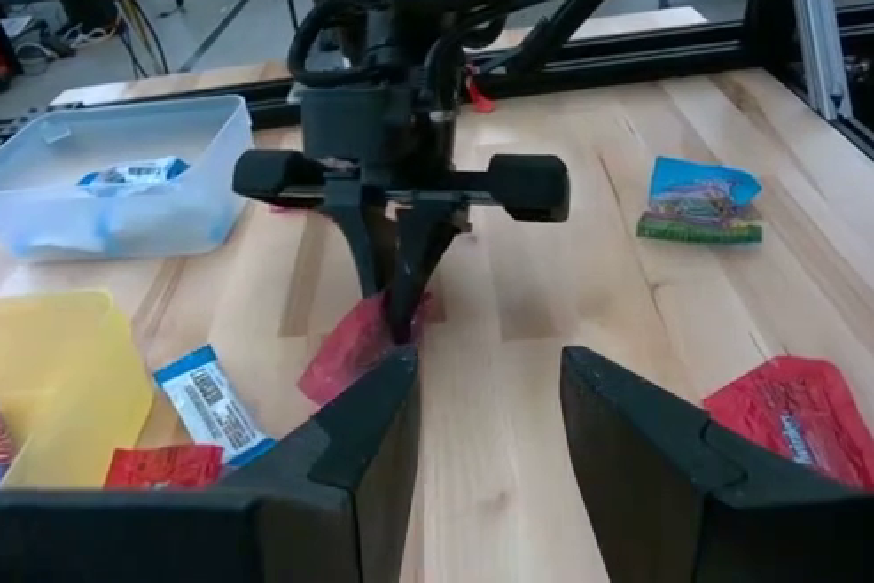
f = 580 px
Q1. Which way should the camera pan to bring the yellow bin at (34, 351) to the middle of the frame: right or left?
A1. left

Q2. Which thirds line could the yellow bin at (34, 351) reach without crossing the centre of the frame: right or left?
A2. left

